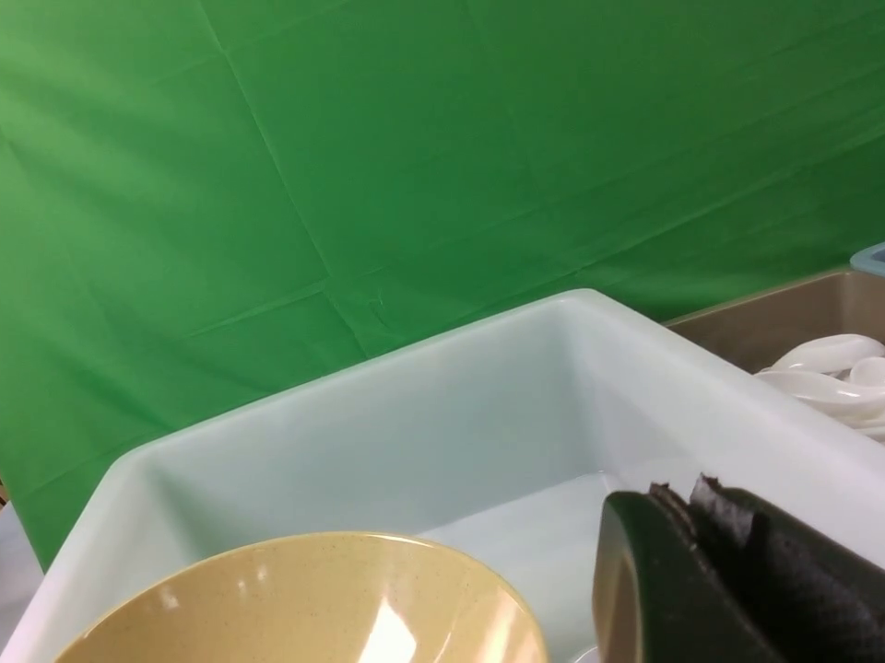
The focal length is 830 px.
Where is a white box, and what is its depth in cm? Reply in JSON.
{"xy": [575, 312], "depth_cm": 64.1}
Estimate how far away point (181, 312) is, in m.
0.687
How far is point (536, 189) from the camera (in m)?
0.685
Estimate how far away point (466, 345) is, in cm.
65.0
